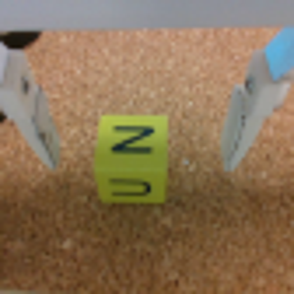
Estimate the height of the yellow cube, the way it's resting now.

34 millimetres

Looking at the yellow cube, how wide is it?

33 millimetres

